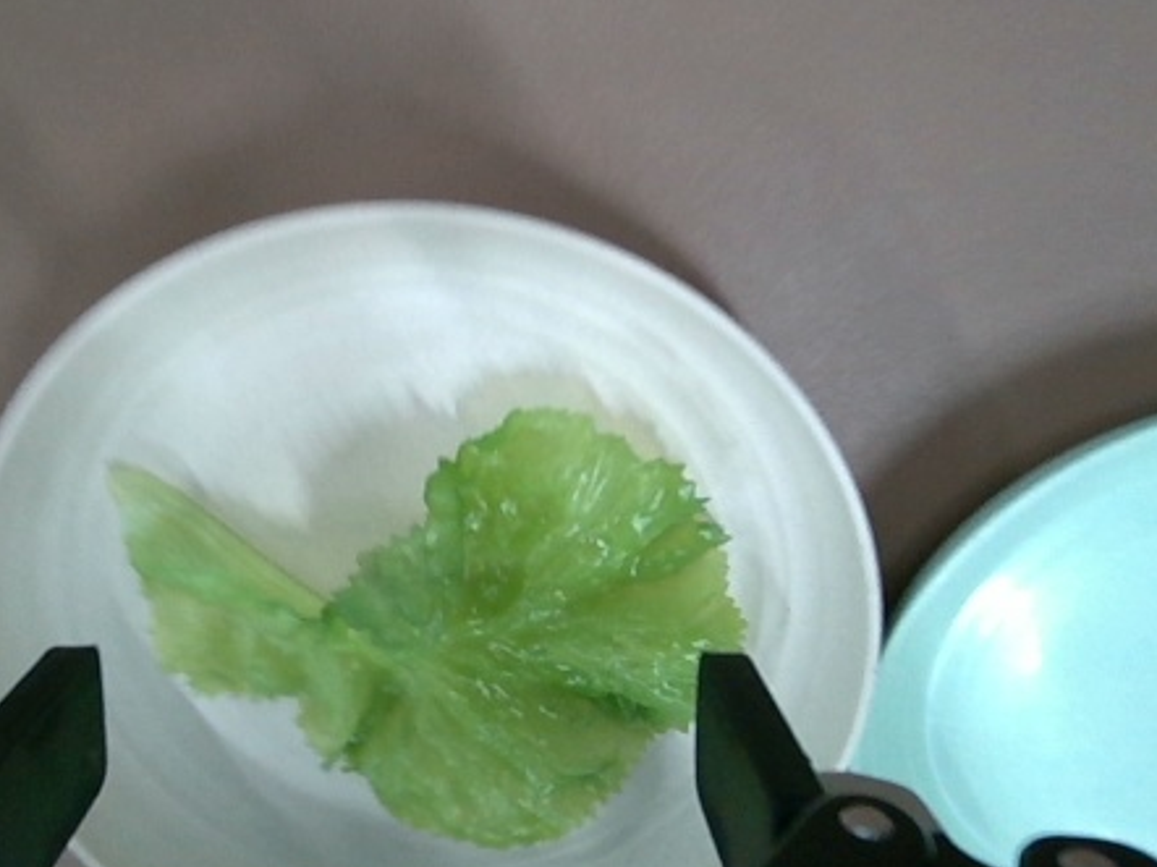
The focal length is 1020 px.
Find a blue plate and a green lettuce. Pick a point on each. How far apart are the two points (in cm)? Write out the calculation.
Blue plate: pixel (1087, 669), depth ≈ 26.7 cm
Green lettuce: pixel (498, 661), depth ≈ 26.5 cm
Offset across the image ≈ 15.6 cm
Depth offset = 26.7 - 26.5 = 0.2 cm
Total distance = √(offset across the image² + depth offset²) = √(15.6² + 0.2²) = 15.6 cm
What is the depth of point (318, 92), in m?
0.242
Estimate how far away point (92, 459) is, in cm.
25.7
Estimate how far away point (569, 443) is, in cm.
23.9
